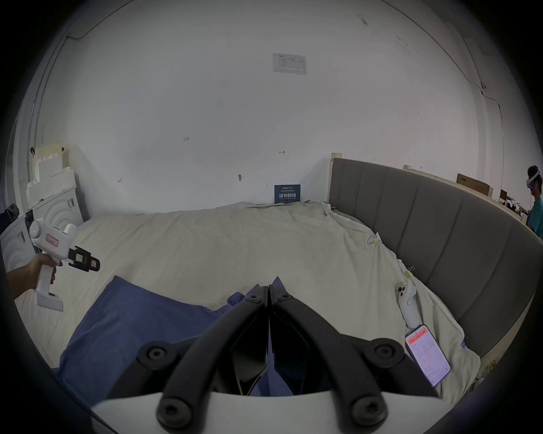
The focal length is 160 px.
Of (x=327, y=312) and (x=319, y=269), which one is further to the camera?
(x=319, y=269)

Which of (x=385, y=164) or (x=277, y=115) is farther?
(x=385, y=164)

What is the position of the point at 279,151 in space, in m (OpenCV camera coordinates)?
(0.048, -0.416, 0.954)

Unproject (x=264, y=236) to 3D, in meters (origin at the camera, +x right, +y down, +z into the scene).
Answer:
(-0.030, 0.074, 0.622)

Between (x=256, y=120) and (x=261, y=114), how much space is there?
4.7 cm

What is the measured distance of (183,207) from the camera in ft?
3.309

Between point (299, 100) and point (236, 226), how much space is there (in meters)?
0.854

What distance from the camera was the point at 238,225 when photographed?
2.351ft

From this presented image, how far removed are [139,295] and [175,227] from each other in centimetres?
44.2

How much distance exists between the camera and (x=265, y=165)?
98.1 centimetres

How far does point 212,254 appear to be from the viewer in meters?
0.513

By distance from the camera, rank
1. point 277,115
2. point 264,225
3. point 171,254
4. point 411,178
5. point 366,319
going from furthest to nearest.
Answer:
point 277,115
point 264,225
point 171,254
point 411,178
point 366,319

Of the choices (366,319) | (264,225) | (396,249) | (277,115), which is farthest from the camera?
(277,115)

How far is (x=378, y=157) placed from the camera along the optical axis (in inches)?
40.49

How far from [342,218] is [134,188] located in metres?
1.381

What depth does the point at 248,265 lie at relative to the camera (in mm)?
462

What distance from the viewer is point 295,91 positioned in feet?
2.648

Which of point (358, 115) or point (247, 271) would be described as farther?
point (358, 115)

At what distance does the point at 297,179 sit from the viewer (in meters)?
1.040

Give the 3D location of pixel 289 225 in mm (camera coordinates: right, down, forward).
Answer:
(78, 36, 702)

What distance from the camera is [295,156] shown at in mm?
979

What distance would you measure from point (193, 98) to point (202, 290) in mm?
1053

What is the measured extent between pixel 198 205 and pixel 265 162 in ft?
1.755
